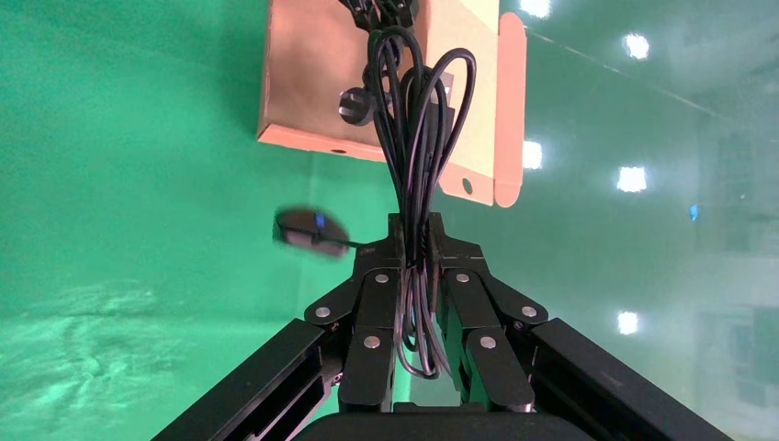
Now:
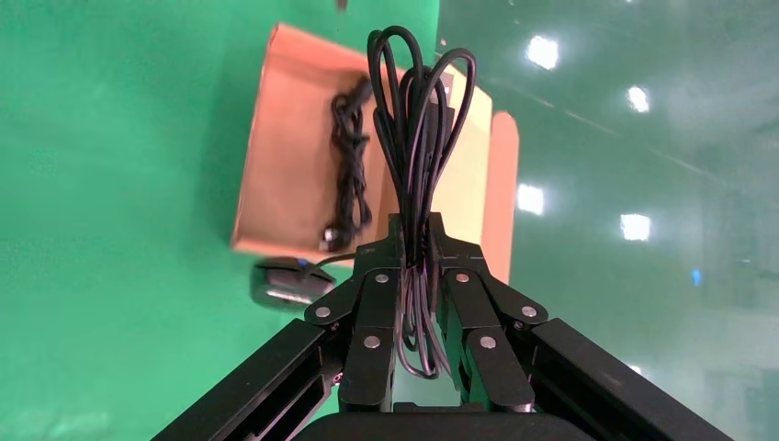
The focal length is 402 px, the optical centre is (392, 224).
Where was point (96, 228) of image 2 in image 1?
[124, 109]
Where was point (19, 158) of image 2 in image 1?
[44, 36]
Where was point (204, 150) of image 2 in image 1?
[220, 38]
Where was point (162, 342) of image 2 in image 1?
[194, 221]
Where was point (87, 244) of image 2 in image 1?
[117, 125]
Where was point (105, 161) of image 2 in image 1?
[126, 44]
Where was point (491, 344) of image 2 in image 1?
on the gripper
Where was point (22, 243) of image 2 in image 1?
[56, 120]
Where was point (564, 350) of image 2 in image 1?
on the gripper
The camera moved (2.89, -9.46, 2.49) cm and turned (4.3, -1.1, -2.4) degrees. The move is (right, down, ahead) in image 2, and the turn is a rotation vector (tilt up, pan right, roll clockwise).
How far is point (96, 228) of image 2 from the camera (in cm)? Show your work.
Same point in image 1: (124, 109)
Lens distortion: small
Without the rotation = (124, 109) rotated by (-4.3, 1.1, 2.4) degrees = (144, 132)
Parallax in y = 132 - 228 = -96 px
Pixels from centre = 132 - 224 = -92 px
Depth = (focal length * move down - pixels from centre * move ahead) / parallax = (402 * (-9.46) - (-92) * 2.49) / (-96) = (-3802.92 - (-229.08)) / (-96) = -3573.84 / (-96) = 37.2 cm
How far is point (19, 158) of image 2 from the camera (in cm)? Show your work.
Same point in image 1: (44, 36)
Lens distortion: small
Without the rotation = (44, 36) rotated by (-4.3, 1.1, 2.4) degrees = (75, 61)
Parallax in y = 61 - 158 = -97 px
Pixels from centre = 61 - 224 = -163 px
Depth = (focal length * move down - pixels from centre * move ahead) / parallax = (402 * (-9.46) - (-163) * 2.49) / (-97) = (-3802.92 - (-405.87)) / (-97) = -3397.05 / (-97) = 35.0 cm
